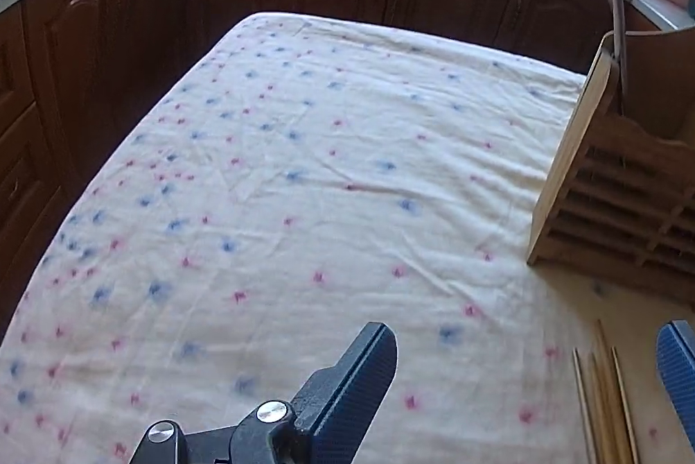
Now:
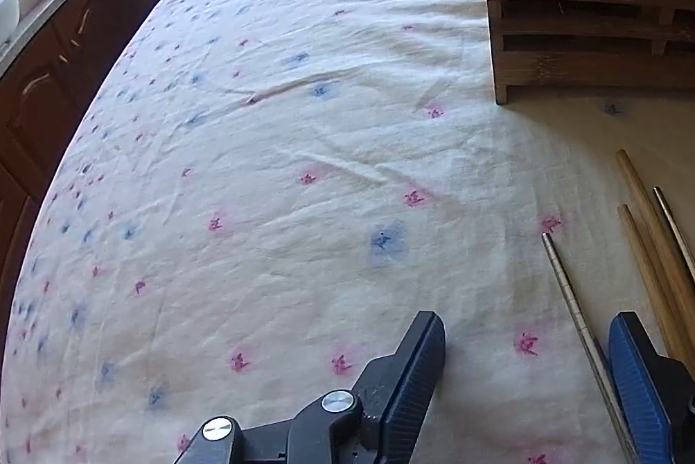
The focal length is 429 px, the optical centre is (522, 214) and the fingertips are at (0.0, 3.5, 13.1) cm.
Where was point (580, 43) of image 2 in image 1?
[593, 245]
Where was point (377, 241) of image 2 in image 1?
[444, 333]
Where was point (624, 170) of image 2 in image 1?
[597, 332]
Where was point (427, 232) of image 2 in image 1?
[476, 336]
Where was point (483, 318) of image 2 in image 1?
[504, 395]
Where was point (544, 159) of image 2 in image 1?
[551, 312]
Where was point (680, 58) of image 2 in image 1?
[651, 270]
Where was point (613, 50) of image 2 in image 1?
[612, 255]
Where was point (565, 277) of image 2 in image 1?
[554, 385]
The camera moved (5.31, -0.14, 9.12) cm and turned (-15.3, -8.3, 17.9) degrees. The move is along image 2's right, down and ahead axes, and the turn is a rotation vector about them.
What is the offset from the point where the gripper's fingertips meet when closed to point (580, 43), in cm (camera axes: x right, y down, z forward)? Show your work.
Same point in image 1: (593, 245)
Lens distortion: small
Without the rotation = (593, 245) rotated by (15.3, 8.3, -17.9) degrees = (649, 95)
Shift in x = 649 - 580 = 69 px
Pixels from centre = 649 - 522 = 127 px
Depth = (focal length * move right - pixels from centre * move ahead) / shift = (429 * 5.31 - 127 * 9.12) / 69 = (2277.99 - 1158.24) / 69 = 1119.75 / 69 = 16.2 cm
Right of the camera: about 2.3 cm
Down from the camera: about -6.9 cm
Offset = (right, down, depth) - fingertips = (2.3, -6.9, 16.2) - (0.0, 3.5, 13.1) = (2.3, -10.4, 3.1) cm
Between the fingers? no
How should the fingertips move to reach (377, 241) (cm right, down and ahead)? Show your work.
Same point in image 1: (444, 333)
Lens distortion: small
Without the rotation = (444, 333) rotated by (15.3, 8.3, -17.9) degrees = (529, 224)
Shift in x = 529 - 377 = 152 px
Pixels from centre = 529 - 522 = 7 px
Depth = (focal length * move right - pixels from centre * move ahead) / shift = (429 * 5.31 - 7 * 9.12) / 152 = (2277.99 - 63.84) / 152 = 2214.15 / 152 = 14.6 cm
Right of the camera: about -5.1 cm
Down from the camera: about 1.0 cm
Offset = (right, down, depth) - fingertips = (-5.1, 1.0, 14.6) - (0.0, 3.5, 13.1) = (-5.1, -2.5, 1.5) cm
Between the fingers? no
